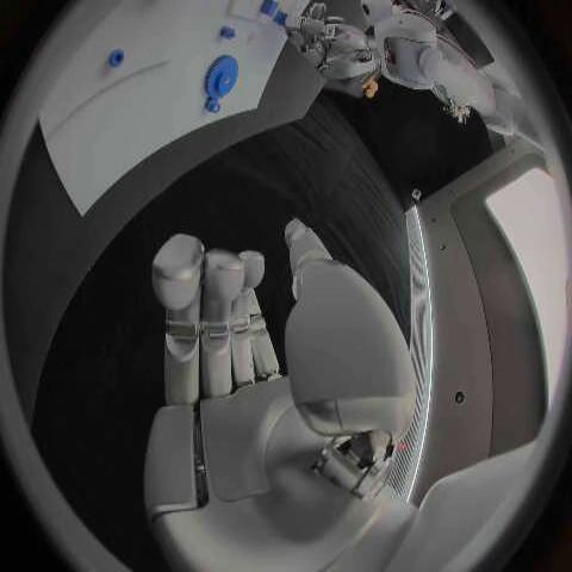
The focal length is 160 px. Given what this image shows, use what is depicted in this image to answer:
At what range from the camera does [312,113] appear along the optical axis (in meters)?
1.289

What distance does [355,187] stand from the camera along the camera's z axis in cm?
135.9

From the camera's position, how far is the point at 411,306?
166.7 cm

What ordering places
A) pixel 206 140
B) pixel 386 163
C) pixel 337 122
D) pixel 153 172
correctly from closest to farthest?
pixel 153 172 < pixel 206 140 < pixel 337 122 < pixel 386 163

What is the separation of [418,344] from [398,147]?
8.004 ft

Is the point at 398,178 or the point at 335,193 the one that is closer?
the point at 335,193

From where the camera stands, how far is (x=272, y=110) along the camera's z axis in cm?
34.0

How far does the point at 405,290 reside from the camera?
1.647 m

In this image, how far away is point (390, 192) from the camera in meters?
2.158

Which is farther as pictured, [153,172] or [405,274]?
[405,274]

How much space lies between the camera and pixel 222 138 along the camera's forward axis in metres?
0.274

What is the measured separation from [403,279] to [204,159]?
2.186 metres

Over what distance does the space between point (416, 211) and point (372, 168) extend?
1376 mm

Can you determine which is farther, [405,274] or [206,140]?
[405,274]

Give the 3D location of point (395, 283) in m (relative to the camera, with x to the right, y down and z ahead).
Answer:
(1.224, -0.015, 1.457)

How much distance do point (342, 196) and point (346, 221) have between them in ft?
0.664

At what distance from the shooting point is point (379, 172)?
2068mm

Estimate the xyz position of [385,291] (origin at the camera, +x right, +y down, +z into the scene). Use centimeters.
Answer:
(95.5, 4.8, 127.6)

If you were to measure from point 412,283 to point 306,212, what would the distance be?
2.024 metres

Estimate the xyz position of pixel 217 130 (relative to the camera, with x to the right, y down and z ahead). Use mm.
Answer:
(-125, -243, 242)

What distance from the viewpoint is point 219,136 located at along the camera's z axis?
0.857 feet

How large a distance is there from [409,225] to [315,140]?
2.471 m

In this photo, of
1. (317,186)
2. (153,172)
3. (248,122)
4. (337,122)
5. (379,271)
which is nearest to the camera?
(153,172)
